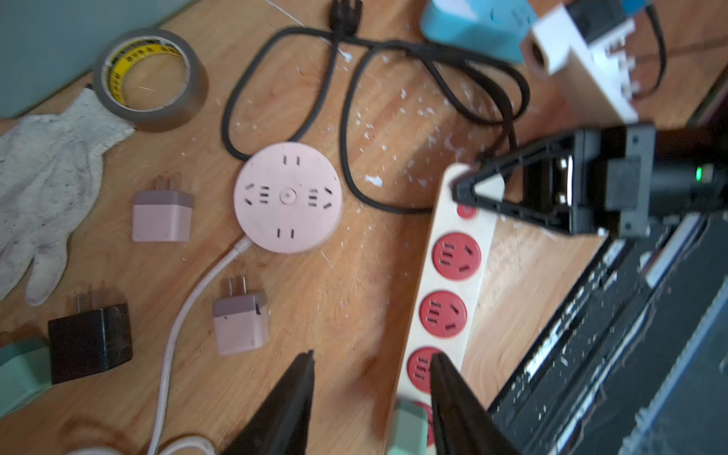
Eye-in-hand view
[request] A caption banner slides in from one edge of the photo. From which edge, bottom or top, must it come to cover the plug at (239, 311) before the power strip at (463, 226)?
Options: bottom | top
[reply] bottom
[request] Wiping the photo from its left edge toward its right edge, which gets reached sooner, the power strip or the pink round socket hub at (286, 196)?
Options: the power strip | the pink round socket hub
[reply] the pink round socket hub
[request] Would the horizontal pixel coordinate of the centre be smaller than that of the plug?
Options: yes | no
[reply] no
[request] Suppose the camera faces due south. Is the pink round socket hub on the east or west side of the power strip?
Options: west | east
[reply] east
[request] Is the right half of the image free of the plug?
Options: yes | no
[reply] yes
